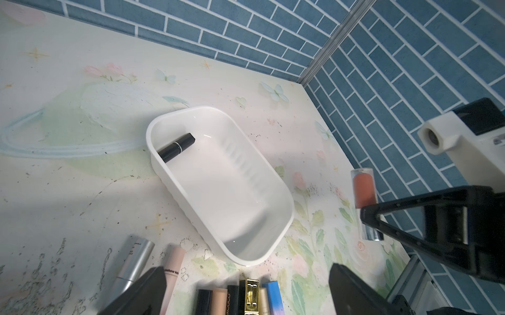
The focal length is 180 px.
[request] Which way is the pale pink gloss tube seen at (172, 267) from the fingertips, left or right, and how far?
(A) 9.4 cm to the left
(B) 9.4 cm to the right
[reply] (A)
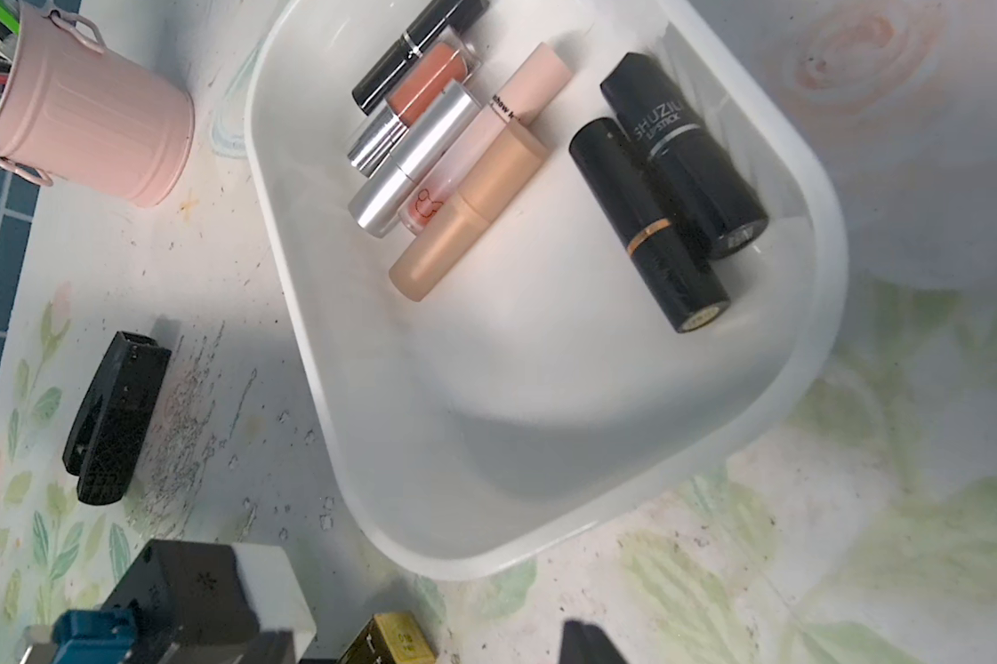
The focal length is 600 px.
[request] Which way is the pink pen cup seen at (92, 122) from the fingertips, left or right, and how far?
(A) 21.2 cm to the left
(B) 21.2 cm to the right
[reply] (A)
